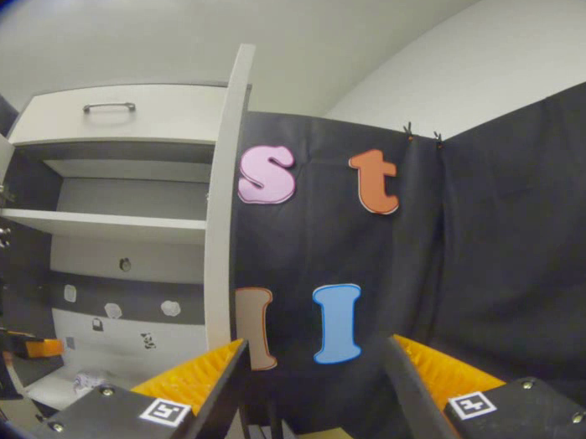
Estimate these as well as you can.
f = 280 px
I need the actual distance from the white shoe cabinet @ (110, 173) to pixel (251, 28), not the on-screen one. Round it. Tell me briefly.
Estimated: 143 cm.
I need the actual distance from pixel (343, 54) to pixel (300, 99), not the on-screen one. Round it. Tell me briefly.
Estimated: 63 cm.
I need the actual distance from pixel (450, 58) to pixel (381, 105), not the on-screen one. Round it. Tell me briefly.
Estimated: 59 cm.
